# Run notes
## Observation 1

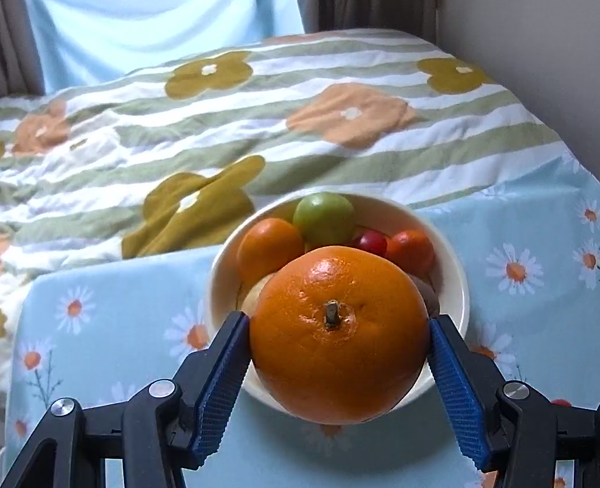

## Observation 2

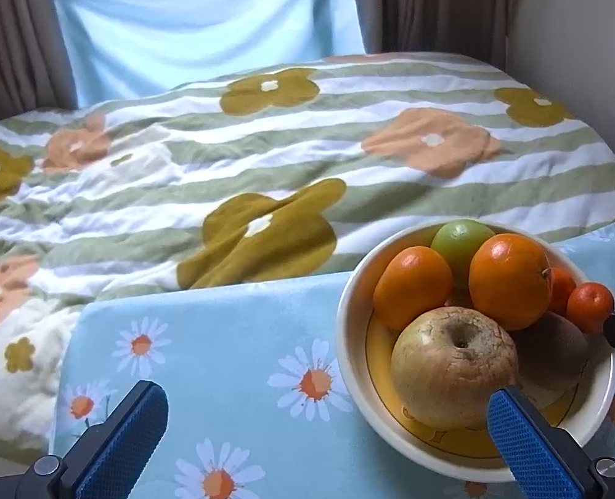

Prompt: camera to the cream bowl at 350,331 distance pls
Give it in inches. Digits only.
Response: 9.4

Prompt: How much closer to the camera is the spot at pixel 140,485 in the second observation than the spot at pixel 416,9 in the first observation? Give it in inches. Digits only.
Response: 37.8

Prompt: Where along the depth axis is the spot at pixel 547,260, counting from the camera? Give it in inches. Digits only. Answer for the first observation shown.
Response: 11.5

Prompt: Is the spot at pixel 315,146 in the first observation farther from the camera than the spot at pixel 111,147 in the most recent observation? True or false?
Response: false

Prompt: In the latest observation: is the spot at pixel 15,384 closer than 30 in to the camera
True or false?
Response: true

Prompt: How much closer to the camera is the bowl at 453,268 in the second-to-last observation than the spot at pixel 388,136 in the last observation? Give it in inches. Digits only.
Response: 19.8

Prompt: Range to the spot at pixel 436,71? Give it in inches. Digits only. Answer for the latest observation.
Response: 38.8

